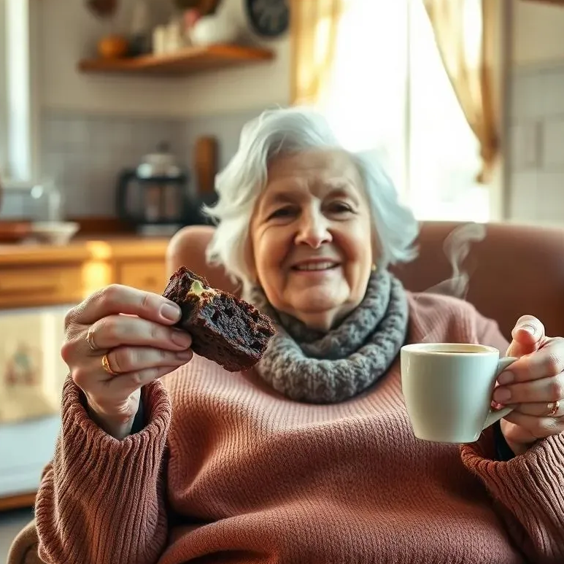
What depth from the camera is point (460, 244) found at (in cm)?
185

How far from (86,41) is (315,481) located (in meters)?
3.40

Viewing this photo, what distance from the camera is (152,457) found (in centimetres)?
126

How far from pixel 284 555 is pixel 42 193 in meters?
3.12

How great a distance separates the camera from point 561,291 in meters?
1.73

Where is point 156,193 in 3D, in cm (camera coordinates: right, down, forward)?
(-53, -37, 424)

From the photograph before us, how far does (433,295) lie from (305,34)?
2.32 meters

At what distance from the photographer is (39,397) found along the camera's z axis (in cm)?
329

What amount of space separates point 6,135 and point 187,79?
35.9 inches

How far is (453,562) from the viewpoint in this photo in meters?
1.30

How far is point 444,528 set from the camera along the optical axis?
4.34ft

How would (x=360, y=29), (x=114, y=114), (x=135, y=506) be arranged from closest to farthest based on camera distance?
1. (x=135, y=506)
2. (x=360, y=29)
3. (x=114, y=114)

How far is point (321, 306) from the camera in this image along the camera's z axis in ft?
5.20

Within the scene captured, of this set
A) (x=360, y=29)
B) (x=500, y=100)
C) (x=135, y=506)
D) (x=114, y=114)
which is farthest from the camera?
(x=114, y=114)

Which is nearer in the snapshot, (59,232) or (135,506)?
(135,506)

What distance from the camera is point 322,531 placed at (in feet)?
4.26

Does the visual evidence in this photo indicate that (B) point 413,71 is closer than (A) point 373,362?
No

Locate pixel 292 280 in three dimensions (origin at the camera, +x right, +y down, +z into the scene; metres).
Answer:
(0.02, 0.00, 1.60)

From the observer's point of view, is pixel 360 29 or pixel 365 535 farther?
pixel 360 29

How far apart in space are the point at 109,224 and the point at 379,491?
3.27m

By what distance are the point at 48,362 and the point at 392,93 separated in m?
1.58

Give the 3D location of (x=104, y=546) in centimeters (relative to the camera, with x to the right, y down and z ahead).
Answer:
(-23, 35, 130)

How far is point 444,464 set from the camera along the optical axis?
140 centimetres
